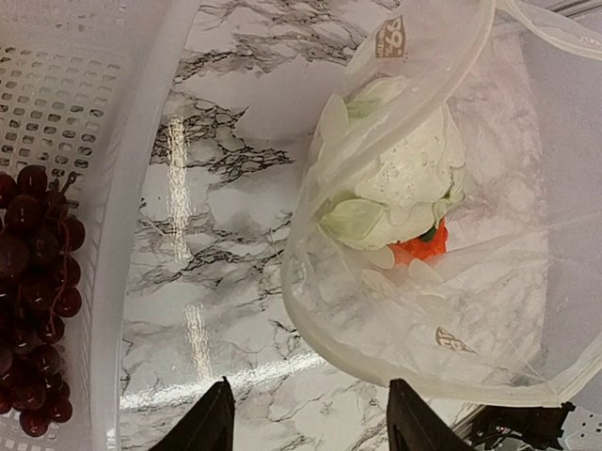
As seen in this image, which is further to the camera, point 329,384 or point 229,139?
point 329,384

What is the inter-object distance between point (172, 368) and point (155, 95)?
196 mm

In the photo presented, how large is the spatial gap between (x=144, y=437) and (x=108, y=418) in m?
0.14

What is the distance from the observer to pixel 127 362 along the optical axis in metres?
0.20

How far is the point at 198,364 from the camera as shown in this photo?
0.739 ft

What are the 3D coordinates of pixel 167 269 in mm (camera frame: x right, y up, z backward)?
(-101, -27, -215)

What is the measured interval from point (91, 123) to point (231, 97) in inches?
4.39

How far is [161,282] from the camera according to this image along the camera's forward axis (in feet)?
0.70

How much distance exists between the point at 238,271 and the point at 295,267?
4.9 centimetres

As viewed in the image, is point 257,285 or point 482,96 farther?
point 482,96

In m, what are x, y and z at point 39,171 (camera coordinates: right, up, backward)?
(-0.158, 0.036, -0.140)

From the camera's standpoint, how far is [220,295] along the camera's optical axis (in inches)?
9.20

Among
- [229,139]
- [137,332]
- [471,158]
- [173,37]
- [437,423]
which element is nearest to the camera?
[437,423]

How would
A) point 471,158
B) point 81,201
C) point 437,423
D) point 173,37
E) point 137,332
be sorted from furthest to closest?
point 471,158
point 137,332
point 81,201
point 173,37
point 437,423

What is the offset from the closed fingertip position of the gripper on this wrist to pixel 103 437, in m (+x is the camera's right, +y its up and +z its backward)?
(-0.094, -0.041, -0.011)

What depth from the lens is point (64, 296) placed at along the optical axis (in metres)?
0.14

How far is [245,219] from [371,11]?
0.908 feet

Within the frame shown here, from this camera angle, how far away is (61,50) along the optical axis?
0.544 feet

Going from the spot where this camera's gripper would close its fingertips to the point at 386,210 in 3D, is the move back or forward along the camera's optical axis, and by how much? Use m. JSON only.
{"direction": "forward", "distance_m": 0.103}

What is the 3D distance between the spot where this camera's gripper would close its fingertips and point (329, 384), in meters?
0.21

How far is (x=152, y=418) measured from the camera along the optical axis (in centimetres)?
20.6

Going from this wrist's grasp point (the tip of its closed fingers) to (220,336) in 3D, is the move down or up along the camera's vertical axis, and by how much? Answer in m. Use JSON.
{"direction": "down", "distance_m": 0.029}

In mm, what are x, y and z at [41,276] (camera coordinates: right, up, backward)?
(-142, -24, -128)

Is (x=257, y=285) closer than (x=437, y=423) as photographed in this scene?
No

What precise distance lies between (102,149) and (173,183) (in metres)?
0.06

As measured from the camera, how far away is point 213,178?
23.0cm

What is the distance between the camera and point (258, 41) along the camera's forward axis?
0.792 feet
